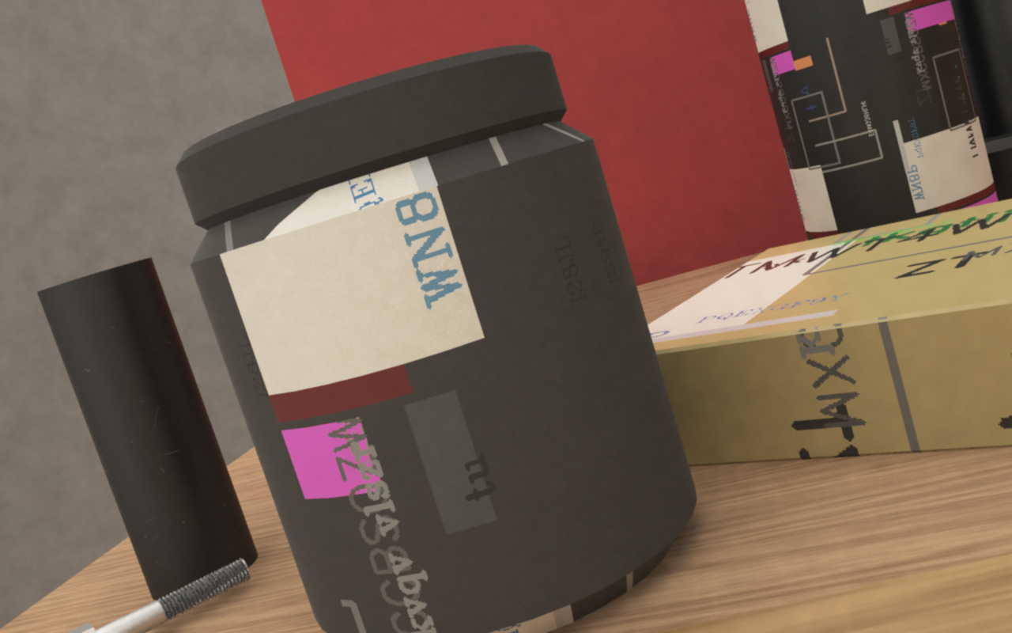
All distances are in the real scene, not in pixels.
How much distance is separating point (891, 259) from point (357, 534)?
0.517 ft

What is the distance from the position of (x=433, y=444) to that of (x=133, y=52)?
8.055 feet

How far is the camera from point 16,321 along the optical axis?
2240 millimetres

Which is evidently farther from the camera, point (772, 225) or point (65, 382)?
point (65, 382)

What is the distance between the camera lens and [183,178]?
0.184 meters

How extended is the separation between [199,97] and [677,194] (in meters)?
2.114

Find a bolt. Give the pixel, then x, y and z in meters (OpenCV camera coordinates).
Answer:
(175, 601), at (-0.079, 0.069, 0.241)

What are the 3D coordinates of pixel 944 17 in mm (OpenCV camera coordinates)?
(147, -100, 335)

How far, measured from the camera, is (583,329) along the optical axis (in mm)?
175

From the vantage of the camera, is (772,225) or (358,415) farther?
(772,225)

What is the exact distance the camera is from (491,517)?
0.169 m

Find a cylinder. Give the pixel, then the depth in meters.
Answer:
(149,424), 0.254 meters

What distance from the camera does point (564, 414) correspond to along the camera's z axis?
0.172 meters

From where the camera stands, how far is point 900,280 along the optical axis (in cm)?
23.0

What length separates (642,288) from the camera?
53.6 centimetres

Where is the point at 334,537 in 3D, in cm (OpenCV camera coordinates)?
(-3.1, 3.9, 17.8)

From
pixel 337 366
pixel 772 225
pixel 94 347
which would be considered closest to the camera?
pixel 337 366

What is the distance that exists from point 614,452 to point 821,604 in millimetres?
42

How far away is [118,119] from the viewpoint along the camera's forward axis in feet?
7.715
